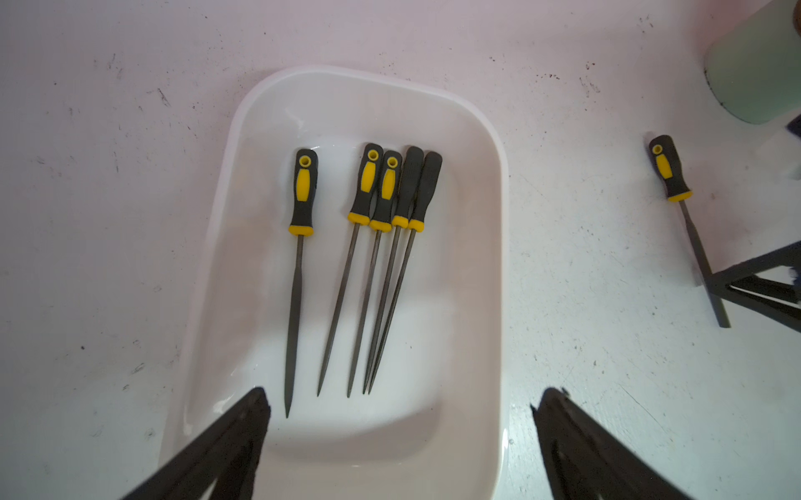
The storage box @ (x=499, y=259) is located one hundred eight millimetres from the end effector's fingertips.
